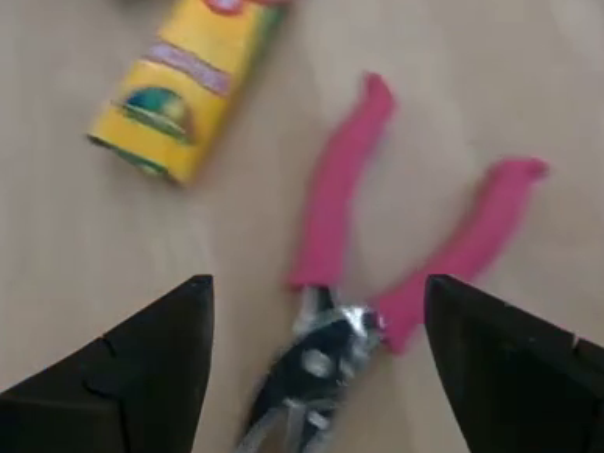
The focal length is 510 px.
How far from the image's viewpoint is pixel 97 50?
182mm

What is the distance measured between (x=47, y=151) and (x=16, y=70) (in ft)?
0.118

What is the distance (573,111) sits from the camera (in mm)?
184

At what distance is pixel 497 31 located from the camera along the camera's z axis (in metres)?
0.190

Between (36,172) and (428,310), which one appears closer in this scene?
(428,310)

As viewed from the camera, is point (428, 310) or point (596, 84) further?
point (596, 84)

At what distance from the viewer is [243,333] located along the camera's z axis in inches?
6.35

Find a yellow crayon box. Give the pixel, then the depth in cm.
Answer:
(193,63), 16.3 cm

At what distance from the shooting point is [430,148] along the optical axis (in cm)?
17.8

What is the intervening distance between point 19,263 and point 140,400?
0.407 ft

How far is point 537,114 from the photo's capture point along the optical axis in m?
0.183

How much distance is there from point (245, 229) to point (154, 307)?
84 mm

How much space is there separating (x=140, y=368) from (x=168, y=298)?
0.027m

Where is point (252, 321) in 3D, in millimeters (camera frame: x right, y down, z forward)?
(-16, 30, 162)

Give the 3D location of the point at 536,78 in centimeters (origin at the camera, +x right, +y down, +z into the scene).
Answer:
(8.5, -5.4, 18.6)

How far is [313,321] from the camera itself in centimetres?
15.1

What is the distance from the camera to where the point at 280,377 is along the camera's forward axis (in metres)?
0.147
